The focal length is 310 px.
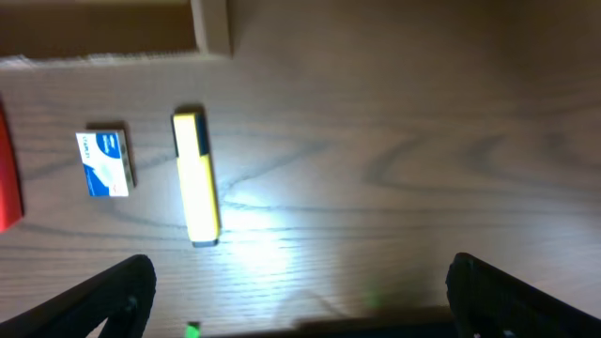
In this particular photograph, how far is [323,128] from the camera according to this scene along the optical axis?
0.254 meters

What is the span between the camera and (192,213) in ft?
0.825

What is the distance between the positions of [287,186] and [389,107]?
10.9 centimetres

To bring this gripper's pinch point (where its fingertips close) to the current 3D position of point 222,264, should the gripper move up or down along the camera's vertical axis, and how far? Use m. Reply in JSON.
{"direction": "down", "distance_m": 0.056}

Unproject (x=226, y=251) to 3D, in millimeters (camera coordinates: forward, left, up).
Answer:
(281, 66, -77)

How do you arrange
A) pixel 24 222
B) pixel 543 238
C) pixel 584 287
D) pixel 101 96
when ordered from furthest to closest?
pixel 584 287 > pixel 543 238 > pixel 24 222 > pixel 101 96

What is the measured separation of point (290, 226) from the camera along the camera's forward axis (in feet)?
0.917

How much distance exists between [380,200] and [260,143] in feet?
0.397

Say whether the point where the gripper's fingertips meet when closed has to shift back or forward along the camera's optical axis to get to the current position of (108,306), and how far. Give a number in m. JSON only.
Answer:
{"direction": "back", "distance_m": 0.020}

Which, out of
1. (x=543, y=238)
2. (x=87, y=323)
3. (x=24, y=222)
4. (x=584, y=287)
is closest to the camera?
(x=87, y=323)

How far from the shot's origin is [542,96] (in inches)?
10.29

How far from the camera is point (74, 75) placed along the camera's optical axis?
0.737 ft

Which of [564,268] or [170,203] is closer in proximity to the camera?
[170,203]

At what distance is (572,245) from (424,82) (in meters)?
0.244

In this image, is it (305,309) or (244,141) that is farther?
(305,309)

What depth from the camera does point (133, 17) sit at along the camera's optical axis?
0.708 feet

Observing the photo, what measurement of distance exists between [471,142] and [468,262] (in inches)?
8.59

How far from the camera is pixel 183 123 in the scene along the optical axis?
227mm

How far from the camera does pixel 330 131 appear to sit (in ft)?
0.838

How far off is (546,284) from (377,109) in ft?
0.907

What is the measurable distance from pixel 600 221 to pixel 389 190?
22.8 centimetres

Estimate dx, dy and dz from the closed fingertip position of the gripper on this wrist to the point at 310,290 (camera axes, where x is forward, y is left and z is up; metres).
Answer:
(0.208, -0.013, -0.088)

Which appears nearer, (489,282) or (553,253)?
(489,282)

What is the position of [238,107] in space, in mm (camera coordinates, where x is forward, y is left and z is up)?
(243, 47, 48)

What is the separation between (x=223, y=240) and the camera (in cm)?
27.8

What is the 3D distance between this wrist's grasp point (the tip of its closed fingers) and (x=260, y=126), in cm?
17.2

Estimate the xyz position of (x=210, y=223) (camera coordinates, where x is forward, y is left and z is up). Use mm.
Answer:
(257, 73, -47)
